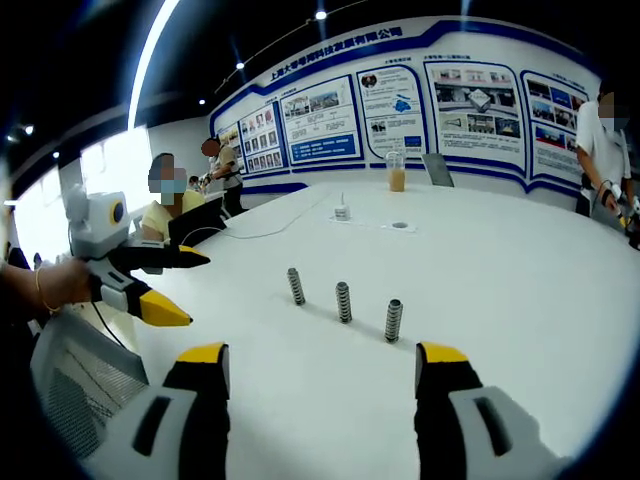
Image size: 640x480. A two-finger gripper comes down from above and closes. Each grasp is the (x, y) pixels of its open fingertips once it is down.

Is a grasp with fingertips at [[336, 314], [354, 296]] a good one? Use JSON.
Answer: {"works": true}

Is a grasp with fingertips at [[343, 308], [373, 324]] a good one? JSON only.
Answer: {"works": false, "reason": "finger_hits_object"}

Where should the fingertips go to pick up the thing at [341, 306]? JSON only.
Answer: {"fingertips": [[329, 306], [359, 302]]}

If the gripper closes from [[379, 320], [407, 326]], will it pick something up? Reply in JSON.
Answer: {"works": true}

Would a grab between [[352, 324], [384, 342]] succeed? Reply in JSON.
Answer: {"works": false, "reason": "misses"}

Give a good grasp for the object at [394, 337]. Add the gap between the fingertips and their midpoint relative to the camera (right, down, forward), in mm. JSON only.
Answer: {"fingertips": [[370, 333], [415, 313]], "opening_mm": 59, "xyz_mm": [76, 82, 208]}

